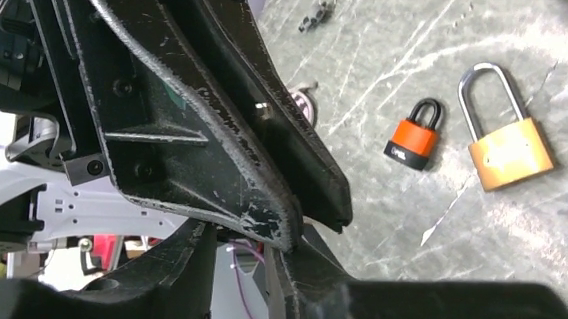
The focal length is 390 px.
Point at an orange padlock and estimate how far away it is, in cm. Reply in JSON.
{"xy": [413, 141], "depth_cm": 40.0}
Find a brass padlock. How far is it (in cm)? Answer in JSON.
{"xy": [511, 154], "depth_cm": 32.2}
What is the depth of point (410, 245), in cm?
41.6
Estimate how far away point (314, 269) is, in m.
0.083
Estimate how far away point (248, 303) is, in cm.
67.2
